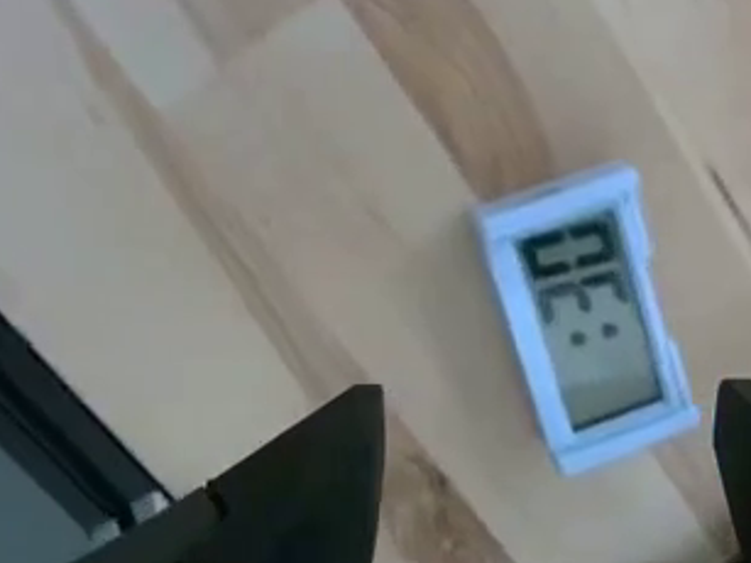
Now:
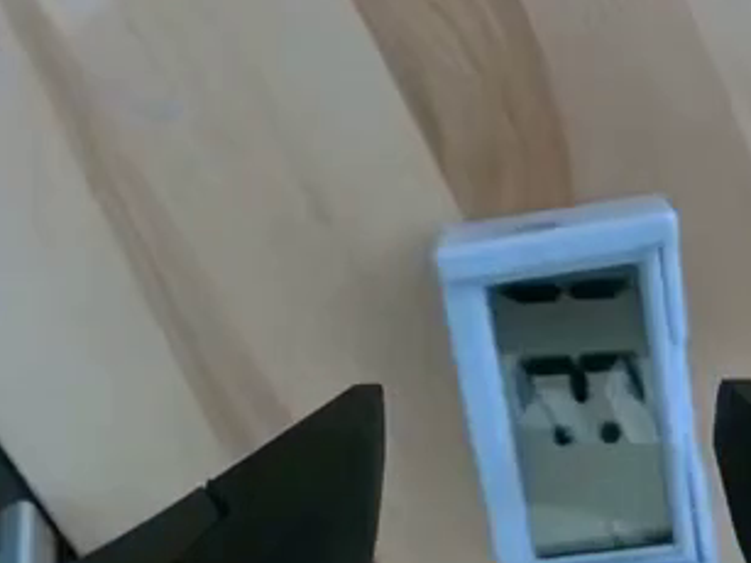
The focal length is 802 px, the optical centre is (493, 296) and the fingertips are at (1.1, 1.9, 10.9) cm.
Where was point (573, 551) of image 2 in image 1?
[598, 420]
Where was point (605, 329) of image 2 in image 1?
[595, 257]
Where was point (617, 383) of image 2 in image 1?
[608, 293]
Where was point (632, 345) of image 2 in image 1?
[615, 265]
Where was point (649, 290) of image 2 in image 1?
[623, 225]
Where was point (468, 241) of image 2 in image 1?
[499, 211]
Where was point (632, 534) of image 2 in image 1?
[635, 400]
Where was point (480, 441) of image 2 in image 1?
[524, 354]
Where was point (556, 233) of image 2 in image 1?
[560, 196]
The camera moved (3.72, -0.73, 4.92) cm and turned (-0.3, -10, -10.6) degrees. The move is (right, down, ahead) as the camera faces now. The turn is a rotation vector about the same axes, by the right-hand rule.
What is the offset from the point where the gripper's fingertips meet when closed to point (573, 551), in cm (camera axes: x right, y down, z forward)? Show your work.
Match in image 1: (598, 420)
Lens distortion: small
Corrected for the turn = (598, 420) rotated by (0.3, 10, 10.6) degrees = (719, 451)
Parallax in x = 719 - 573 = 146 px
Pixels from centre = 719 - 493 = 226 px
Depth = (focal length * move right - pixels from centre * move ahead) / parallax = (802 * 3.72 - 226 * 4.92) / 146 = (2983.44 - 1111.92) / 146 = 1871.52 / 146 = 12.8 cm
Right of the camera = (x - centre x) * depth / focal length = (573 - 493) * 12.8 / 802 = 1.3 cm
Down from the camera = (y - centre y) * depth / focal length = (551 - 296) * 12.8 / 802 = 4.1 cm
From the fingertips = (right, down, depth) - fingertips = (1.3, 4.1, 12.8) - (1.1, 1.9, 10.9) = (0.2, 2.2, 1.9) cm
Would the fingertips close on that exact spot? no
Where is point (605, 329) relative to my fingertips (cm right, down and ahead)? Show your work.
Match in image 1: (595, 257)
Lens distortion: small
Corrected for the turn = (595, 257) rotated by (0.3, 10, 10.6) degrees = (747, 285)
Parallax in x = 747 - 605 = 142 px
Pixels from centre = 747 - 493 = 254 px
Depth = (focal length * move right - pixels from centre * move ahead) / parallax = (802 * 3.72 - 254 * 4.92) / 142 = (2983.44 - 1249.68) / 142 = 1733.76 / 142 = 12.2 cm
Right of the camera = (x - centre x) * depth / focal length = (605 - 493) * 12.2 / 802 = 1.7 cm
Down from the camera = (y - centre y) * depth / focal length = (329 - 296) * 12.2 / 802 = 0.5 cm
From the fingertips = (right, down, depth) - fingertips = (1.7, 0.5, 12.2) - (1.1, 1.9, 10.9) = (0.6, -1.4, 1.3) cm
Would the fingertips close on that exact spot? no
